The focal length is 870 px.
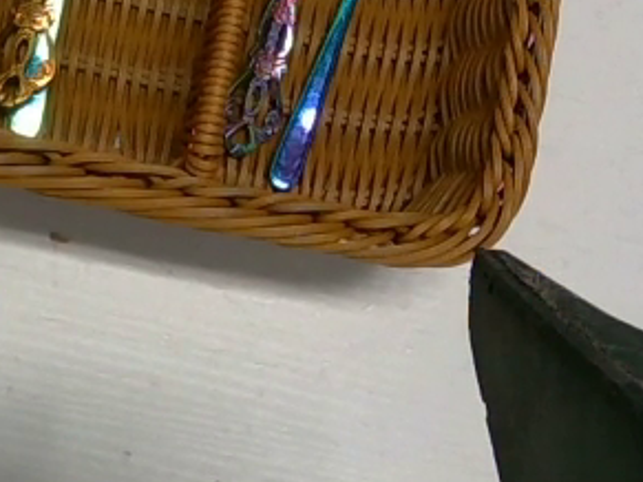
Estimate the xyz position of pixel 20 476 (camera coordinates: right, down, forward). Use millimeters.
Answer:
(-103, 81, 297)

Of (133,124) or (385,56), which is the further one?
(385,56)

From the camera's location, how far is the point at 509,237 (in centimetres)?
34.8

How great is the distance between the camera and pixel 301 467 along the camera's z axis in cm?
32.3

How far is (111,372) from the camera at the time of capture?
1.004ft

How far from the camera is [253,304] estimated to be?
1.050 ft

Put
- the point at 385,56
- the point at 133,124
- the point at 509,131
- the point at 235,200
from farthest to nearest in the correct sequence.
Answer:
1. the point at 385,56
2. the point at 133,124
3. the point at 509,131
4. the point at 235,200

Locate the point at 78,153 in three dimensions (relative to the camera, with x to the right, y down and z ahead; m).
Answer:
(-0.072, -0.026, 0.250)

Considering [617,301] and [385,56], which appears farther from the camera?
[617,301]

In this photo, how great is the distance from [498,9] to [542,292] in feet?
0.662

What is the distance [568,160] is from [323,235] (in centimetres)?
14.0

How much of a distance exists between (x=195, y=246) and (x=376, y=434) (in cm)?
9.7

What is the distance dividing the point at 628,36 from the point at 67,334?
10.06 inches

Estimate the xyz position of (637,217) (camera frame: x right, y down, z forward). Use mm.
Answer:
(128, -10, 364)

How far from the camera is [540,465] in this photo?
4.57 inches

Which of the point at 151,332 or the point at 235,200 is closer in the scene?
the point at 235,200

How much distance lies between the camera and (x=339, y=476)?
0.327 meters

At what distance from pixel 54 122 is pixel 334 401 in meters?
0.143

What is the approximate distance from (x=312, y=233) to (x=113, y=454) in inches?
4.44

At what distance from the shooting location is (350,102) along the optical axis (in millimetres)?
324

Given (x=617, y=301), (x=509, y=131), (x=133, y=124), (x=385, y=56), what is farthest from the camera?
(x=617, y=301)

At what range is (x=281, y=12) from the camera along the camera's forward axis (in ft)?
0.996

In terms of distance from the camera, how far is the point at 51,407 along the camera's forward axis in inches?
11.82
